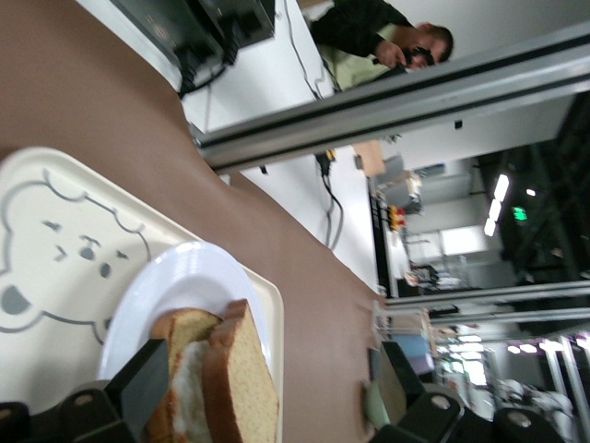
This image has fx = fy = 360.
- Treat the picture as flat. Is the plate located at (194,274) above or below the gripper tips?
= above
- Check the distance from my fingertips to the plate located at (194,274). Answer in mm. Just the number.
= 172
